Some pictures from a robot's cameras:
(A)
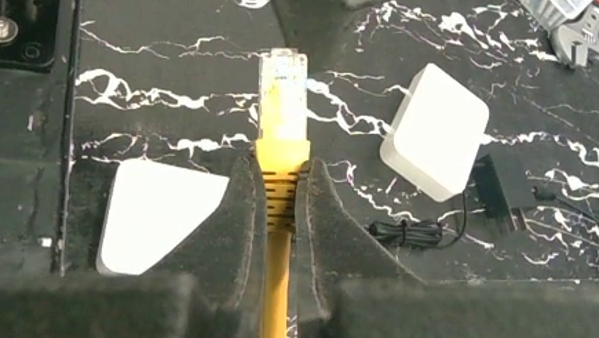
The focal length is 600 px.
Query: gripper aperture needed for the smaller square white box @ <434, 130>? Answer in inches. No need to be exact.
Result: 3 in
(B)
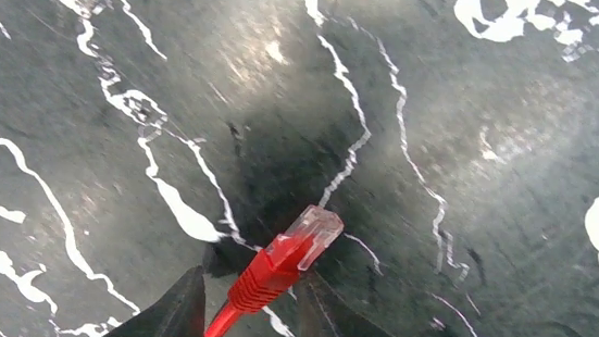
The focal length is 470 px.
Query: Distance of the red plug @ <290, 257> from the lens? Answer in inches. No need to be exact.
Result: 5 in
